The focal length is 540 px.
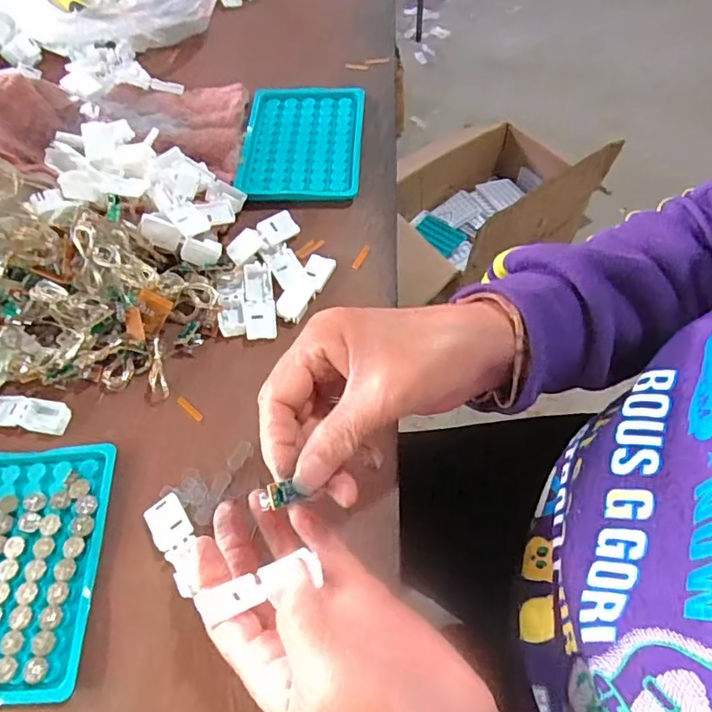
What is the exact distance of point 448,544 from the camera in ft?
1.27

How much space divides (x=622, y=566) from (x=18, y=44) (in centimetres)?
66.5

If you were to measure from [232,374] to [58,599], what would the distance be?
154 mm

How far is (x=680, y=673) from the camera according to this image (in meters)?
0.17

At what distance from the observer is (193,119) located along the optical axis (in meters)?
0.47

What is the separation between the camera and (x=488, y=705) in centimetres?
21.2

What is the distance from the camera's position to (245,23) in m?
0.56

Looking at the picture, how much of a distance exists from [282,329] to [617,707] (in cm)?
26.5

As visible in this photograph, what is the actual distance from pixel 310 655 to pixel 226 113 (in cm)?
42.4

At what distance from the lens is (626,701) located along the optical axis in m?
0.19

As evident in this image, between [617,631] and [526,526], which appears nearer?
[617,631]

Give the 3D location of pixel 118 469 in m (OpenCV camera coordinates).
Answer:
(-0.142, 0.067, 0.320)

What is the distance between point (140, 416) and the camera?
0.34m

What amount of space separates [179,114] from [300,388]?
34.9 cm

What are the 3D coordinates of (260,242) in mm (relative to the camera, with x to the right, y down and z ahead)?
(-68, -80, 387)

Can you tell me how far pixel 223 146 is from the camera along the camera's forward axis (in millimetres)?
429

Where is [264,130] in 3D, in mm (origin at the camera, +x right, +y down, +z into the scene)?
(-77, -189, 459)

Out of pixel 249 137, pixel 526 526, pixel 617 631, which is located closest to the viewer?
pixel 617 631

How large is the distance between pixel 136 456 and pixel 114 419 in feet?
0.10

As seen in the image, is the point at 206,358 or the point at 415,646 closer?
the point at 415,646

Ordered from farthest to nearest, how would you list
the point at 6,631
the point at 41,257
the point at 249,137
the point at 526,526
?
the point at 249,137, the point at 526,526, the point at 41,257, the point at 6,631

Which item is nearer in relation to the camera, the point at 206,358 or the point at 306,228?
the point at 206,358

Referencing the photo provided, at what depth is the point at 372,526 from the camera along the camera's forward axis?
0.29m
